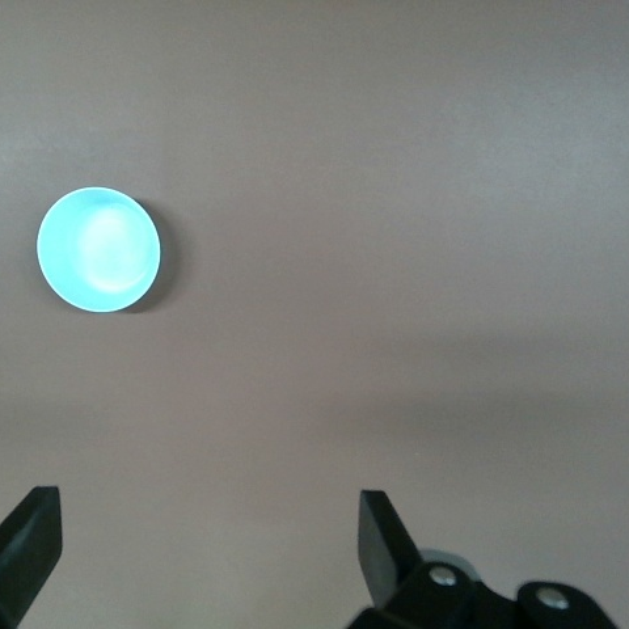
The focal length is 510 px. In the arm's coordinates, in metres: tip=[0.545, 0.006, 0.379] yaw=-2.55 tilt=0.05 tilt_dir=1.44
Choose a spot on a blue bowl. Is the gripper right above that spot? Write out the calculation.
Blue bowl: at (101, 249)
Spot straight below the gripper: (246, 318)
Error right in the picture ≈ -0.148 m
Error up in the picture ≈ 0.075 m
Picture right, in the arm's axes = (cos(yaw), sin(yaw)) = (cos(-2.55), sin(-2.55)) = (-0.830, -0.558)
Picture up, in the arm's axes = (-sin(yaw), cos(yaw)) = (0.558, -0.830)
Move = error right × picture right + error up × picture up = -0.148 × (-0.830, -0.558) + 0.075 × (0.558, -0.830) = (0.165, 0.020) m
Goal = tip + move = (0.545, 0.006) + (0.165, 0.020) = (0.710, 0.026) m
Length of the move = √(0.165² + 0.020²) = 0.166 m
Lined up (within 0.02 m)? 0.166 ≥ 0.02, so no
